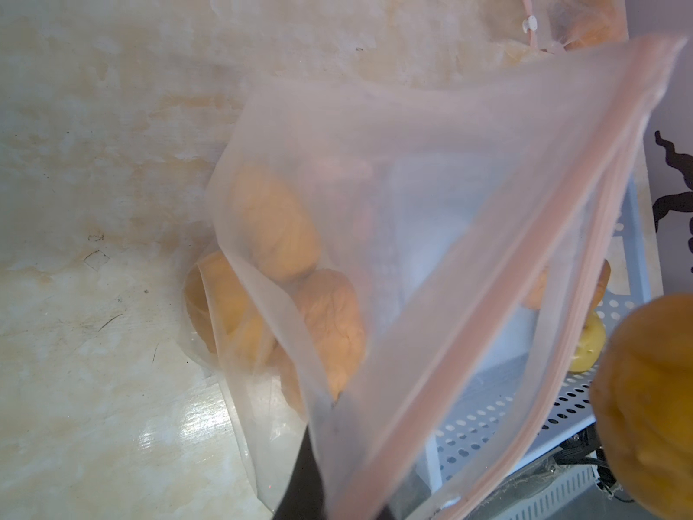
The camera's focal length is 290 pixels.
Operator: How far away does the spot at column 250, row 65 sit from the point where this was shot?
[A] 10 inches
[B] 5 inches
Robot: [A] 10 inches
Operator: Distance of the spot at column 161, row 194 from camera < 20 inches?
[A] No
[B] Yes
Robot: [B] Yes
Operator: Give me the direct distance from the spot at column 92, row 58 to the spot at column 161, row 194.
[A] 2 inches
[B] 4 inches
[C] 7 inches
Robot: [B] 4 inches
